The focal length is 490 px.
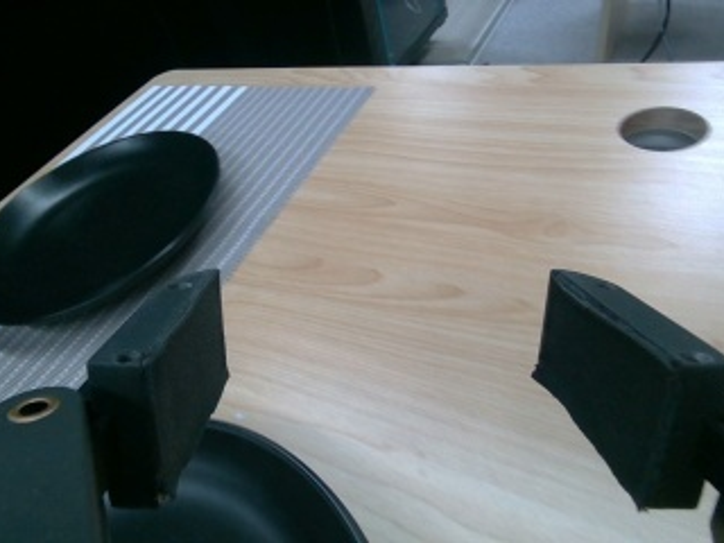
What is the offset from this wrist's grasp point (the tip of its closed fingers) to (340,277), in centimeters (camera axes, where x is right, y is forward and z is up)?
(-1.8, 18.7, 0.3)

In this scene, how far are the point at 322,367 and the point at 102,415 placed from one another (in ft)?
0.636

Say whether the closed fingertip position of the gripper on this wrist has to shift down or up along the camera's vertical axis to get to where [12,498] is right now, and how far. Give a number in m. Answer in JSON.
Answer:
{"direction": "down", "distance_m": 0.017}

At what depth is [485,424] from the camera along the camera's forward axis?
22.0 centimetres

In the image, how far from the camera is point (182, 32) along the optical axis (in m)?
0.829

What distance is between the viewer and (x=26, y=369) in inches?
12.08

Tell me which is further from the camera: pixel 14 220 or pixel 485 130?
pixel 14 220

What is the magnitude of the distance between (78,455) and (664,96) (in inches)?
15.87

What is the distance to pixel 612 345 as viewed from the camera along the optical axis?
80mm

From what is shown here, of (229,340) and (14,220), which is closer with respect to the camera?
(229,340)

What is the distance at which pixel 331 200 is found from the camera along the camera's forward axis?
1.152ft

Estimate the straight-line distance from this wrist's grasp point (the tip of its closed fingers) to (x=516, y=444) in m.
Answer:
0.134

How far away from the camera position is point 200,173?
388 mm

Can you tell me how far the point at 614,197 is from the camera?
0.958ft

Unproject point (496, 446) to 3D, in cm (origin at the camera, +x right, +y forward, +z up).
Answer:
(5.7, 21.2, -7.5)

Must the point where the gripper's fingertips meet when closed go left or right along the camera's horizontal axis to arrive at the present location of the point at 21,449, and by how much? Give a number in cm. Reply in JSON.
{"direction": "left", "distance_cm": 4.4}

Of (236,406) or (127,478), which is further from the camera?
(236,406)

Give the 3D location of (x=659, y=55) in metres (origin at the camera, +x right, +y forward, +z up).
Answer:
(0.793, 1.334, 0.577)

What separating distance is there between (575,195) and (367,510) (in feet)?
0.703

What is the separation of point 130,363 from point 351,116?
38.6 centimetres

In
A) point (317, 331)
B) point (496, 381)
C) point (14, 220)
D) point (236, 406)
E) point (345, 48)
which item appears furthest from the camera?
point (345, 48)

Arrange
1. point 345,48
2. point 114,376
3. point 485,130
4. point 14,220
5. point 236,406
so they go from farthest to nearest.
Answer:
1. point 345,48
2. point 14,220
3. point 485,130
4. point 236,406
5. point 114,376

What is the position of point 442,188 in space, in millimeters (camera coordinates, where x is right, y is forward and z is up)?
(54, 332, 55)

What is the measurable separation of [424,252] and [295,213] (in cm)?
10.5

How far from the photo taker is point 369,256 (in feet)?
1.003

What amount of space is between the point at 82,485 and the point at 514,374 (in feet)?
0.686

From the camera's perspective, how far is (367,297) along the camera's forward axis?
0.931ft
